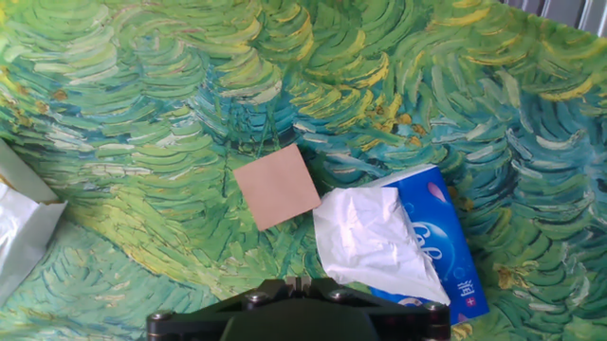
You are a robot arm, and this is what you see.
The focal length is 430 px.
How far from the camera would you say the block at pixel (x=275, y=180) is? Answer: approx. 36.9 cm
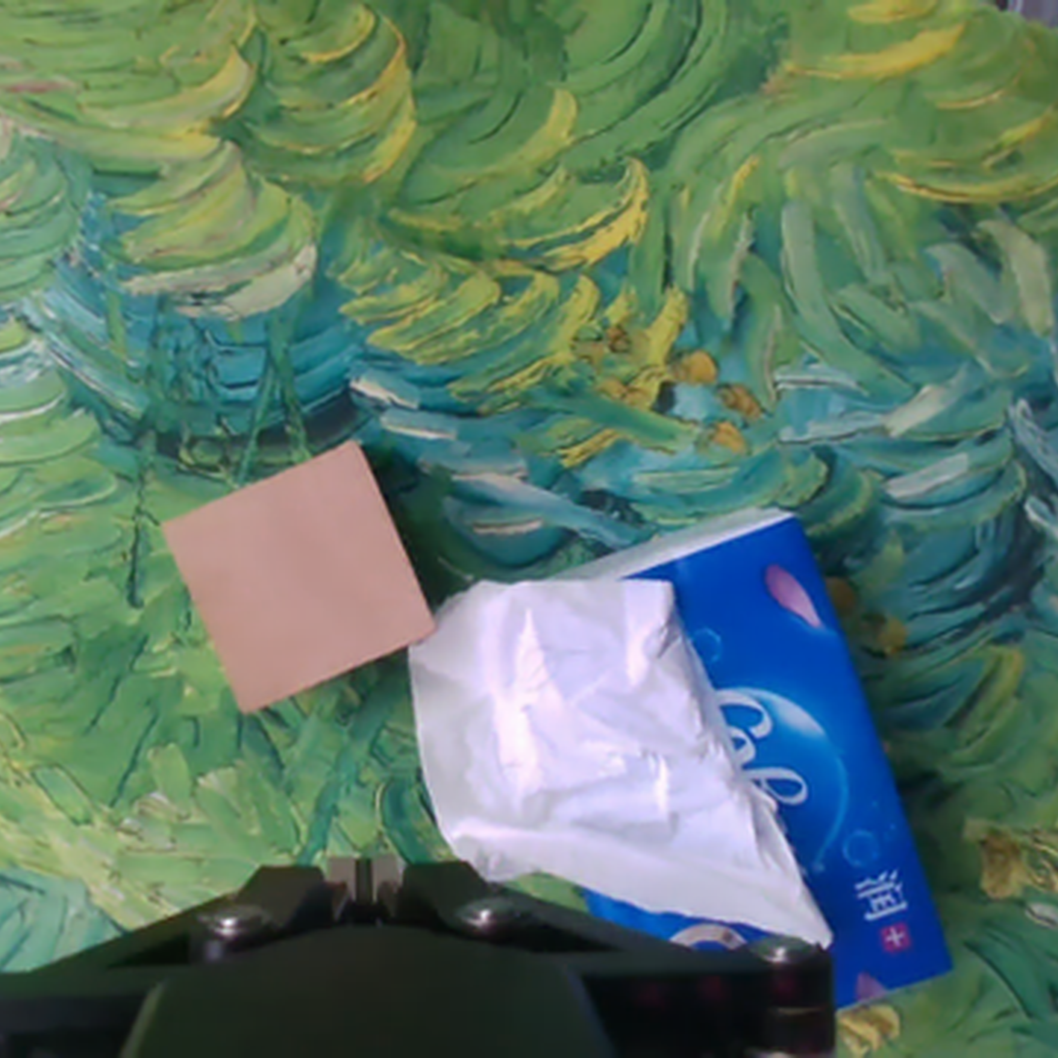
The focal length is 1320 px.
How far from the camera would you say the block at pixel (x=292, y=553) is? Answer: approx. 36.9 cm
